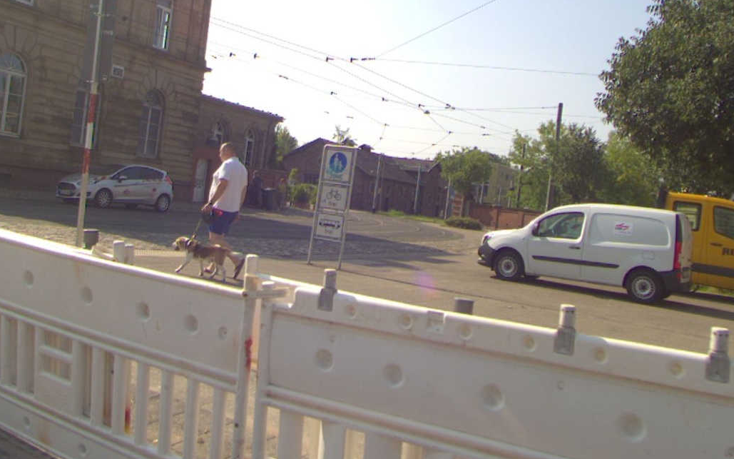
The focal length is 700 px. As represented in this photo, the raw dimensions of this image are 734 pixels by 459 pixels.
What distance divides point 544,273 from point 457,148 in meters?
43.4

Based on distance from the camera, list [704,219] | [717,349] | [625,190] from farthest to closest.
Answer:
1. [625,190]
2. [704,219]
3. [717,349]

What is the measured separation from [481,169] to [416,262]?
39.7m

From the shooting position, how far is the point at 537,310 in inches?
421

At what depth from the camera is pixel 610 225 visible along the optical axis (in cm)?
1440

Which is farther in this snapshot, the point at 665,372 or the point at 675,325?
the point at 675,325

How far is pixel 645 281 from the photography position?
46.2 ft

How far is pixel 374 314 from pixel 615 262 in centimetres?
771

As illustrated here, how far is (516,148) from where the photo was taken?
63.8m

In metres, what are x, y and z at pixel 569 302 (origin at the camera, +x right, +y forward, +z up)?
(3.48, 12.60, -1.20)

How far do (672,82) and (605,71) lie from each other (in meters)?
1.70

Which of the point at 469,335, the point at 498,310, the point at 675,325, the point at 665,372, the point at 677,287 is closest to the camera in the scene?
the point at 665,372

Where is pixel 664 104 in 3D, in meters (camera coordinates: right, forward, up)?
(7.88, 19.25, 3.22)

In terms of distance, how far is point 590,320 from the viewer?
10398 mm

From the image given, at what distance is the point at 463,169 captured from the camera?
5561 cm

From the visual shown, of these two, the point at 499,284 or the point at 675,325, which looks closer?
the point at 675,325

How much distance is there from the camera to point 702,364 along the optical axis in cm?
787

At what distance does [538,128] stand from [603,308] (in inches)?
2129

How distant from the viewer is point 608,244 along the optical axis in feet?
47.0

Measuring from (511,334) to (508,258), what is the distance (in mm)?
7635

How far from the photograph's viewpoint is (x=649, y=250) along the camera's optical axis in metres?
14.0

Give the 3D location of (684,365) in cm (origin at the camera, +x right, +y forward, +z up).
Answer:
(326, 765, -134)

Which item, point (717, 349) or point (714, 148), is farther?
point (714, 148)
